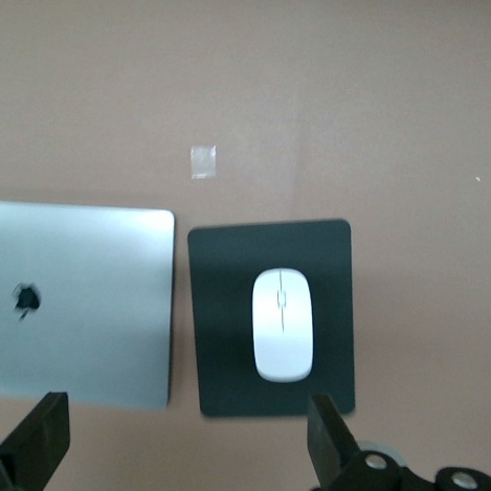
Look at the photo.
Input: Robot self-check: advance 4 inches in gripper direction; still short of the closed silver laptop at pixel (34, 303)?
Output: yes
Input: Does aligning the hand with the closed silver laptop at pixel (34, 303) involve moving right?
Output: no
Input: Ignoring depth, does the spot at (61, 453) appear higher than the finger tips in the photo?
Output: no
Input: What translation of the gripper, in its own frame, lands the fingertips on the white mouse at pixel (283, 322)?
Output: 3.1 inches to the right, 1.3 inches down, 9.6 inches forward
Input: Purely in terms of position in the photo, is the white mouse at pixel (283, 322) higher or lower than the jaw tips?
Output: higher
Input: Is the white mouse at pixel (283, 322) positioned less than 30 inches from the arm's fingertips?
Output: yes
